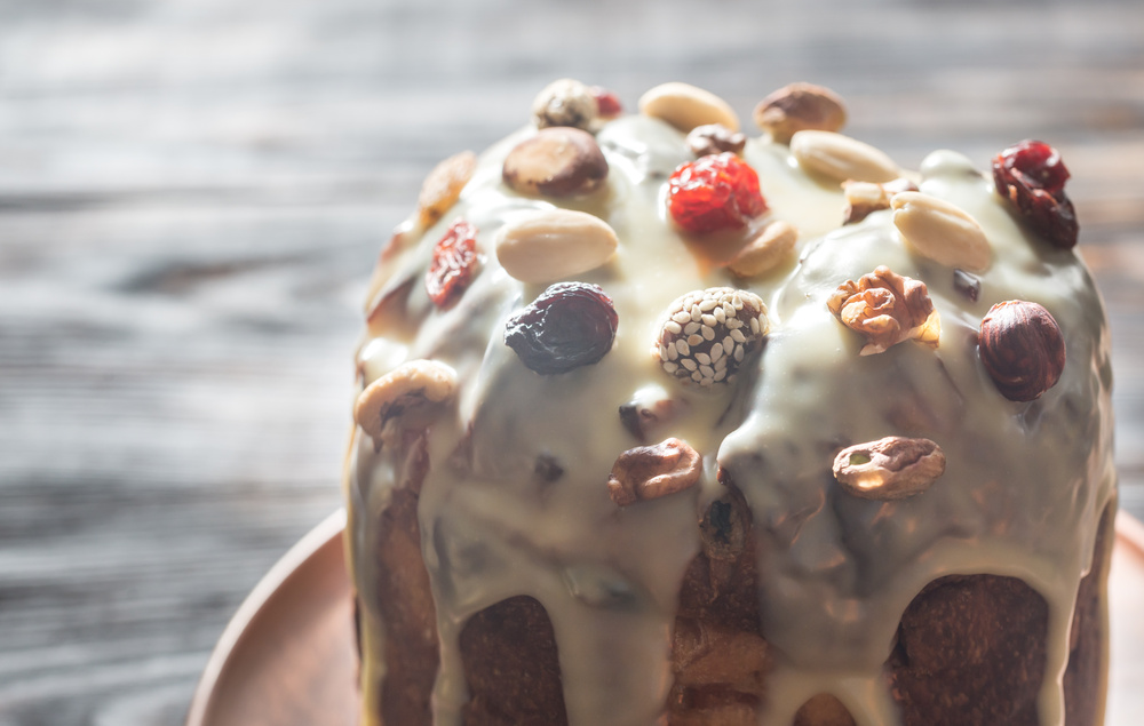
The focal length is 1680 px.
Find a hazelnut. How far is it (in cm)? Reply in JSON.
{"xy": [556, 164], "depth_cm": 30.1}
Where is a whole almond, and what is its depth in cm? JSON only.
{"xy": [554, 245], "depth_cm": 28.2}
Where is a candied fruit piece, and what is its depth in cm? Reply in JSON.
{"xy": [563, 328], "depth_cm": 26.9}
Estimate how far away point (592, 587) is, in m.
0.27
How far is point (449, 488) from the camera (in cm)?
27.7
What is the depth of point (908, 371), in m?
0.27
